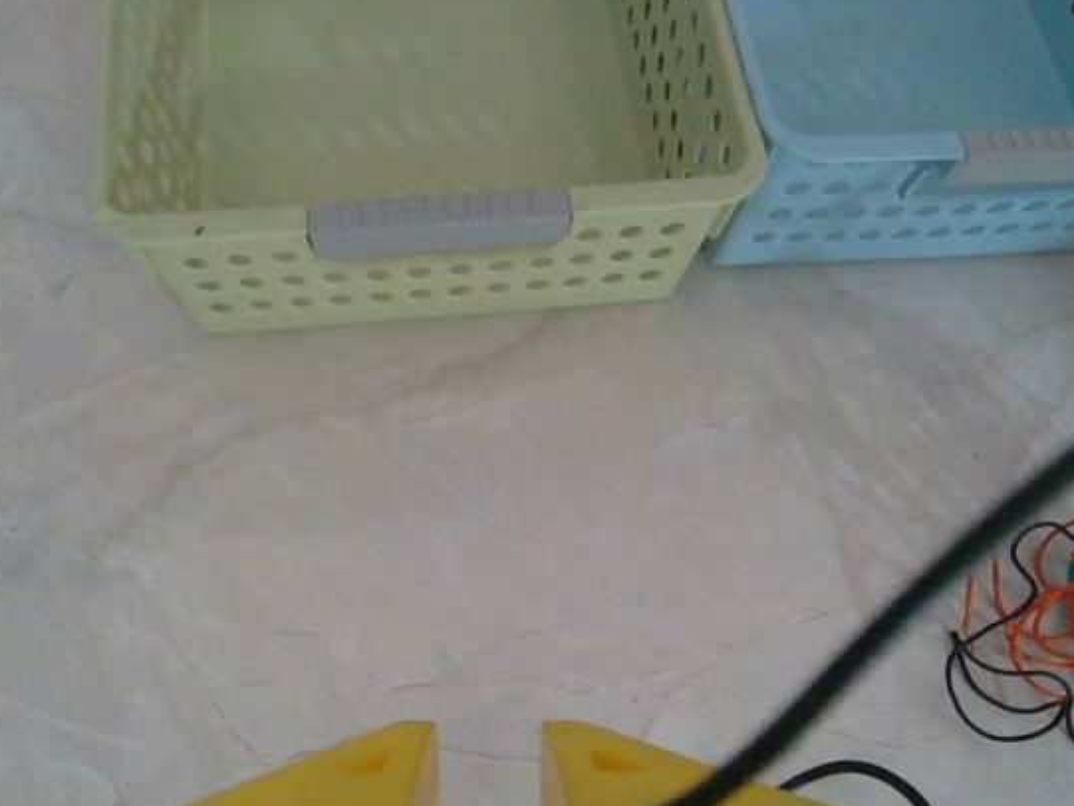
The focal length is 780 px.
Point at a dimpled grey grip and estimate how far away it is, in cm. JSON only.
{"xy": [527, 217], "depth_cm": 23.3}
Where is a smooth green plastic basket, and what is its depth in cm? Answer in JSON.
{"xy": [324, 155], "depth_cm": 33.5}
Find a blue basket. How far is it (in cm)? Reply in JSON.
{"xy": [941, 167], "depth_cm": 25.6}
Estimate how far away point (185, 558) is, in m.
0.28
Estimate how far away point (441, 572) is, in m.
0.28
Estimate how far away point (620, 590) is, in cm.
28.1
